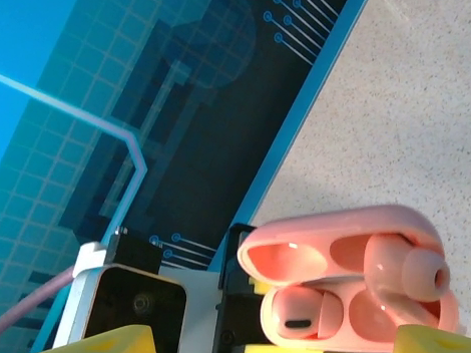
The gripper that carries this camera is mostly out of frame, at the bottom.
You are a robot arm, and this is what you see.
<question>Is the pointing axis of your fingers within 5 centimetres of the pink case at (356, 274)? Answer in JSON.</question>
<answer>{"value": true}</answer>
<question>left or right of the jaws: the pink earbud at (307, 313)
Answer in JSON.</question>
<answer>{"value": "right"}</answer>
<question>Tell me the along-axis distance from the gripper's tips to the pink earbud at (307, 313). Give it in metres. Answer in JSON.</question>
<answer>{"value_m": 0.020}</answer>
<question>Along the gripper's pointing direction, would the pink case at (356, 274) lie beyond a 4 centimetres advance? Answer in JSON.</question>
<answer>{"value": false}</answer>
